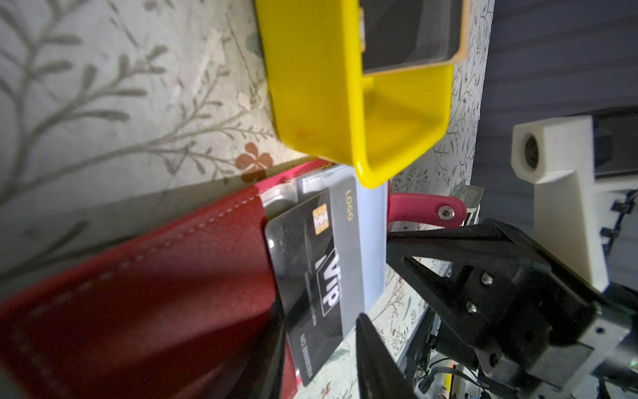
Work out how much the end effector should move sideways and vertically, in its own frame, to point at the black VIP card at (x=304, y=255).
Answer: Left 0.5 cm, up 2.7 cm
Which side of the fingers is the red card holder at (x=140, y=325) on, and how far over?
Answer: Left 4.3 cm
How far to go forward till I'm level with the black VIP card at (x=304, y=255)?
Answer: Around 1.1 cm
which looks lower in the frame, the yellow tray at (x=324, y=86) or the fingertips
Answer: The fingertips
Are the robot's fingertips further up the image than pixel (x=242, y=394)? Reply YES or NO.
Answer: YES
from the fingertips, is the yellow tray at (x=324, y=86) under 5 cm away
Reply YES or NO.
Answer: NO
